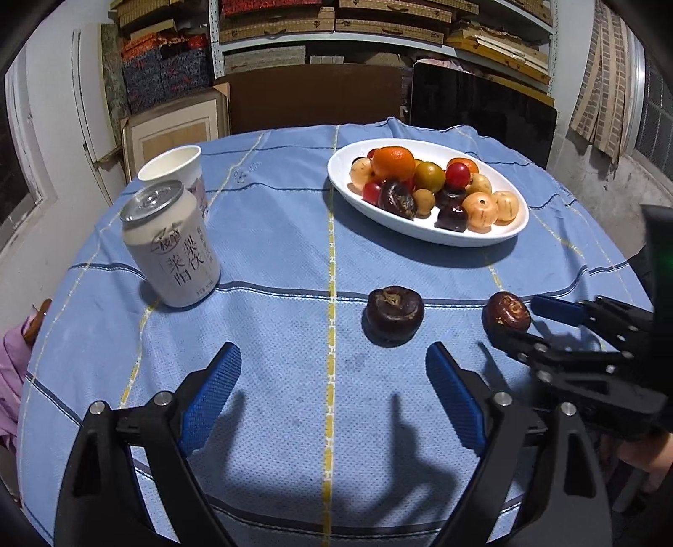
From the camera's point of view, which is nearer: the table at column 274, row 236 or pixel column 327, row 481?
Pixel column 327, row 481
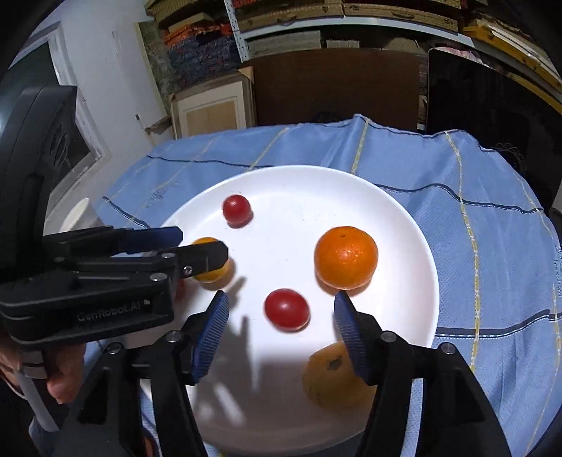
From the camera's point of view, which is nearer: the tan fruit at column 334, row 380 or the red tomato at column 286, row 309?
The tan fruit
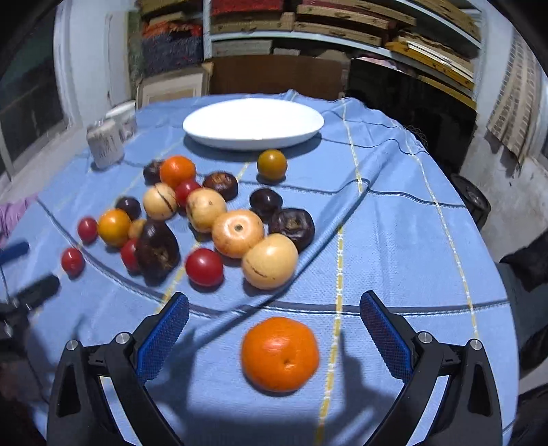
From the camera's point of view, which is nearer: pixel column 390, row 110 or the orange at column 280, row 354?
The orange at column 280, row 354
